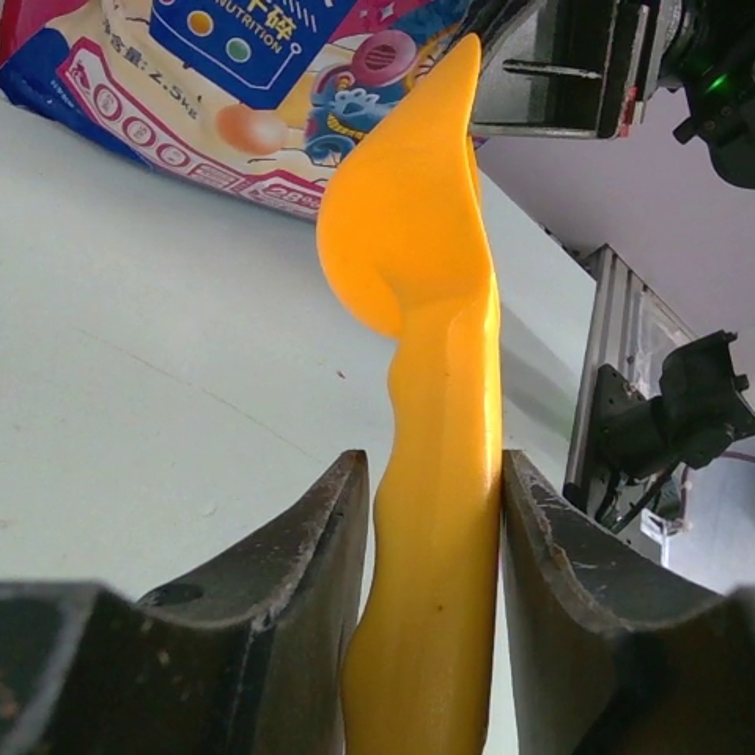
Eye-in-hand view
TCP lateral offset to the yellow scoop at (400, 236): left: 8 mm
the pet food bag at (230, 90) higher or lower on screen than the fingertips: higher
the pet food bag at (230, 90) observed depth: 339 mm
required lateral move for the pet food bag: left
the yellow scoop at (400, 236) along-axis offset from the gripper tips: 44 mm
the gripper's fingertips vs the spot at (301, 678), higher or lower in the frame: higher
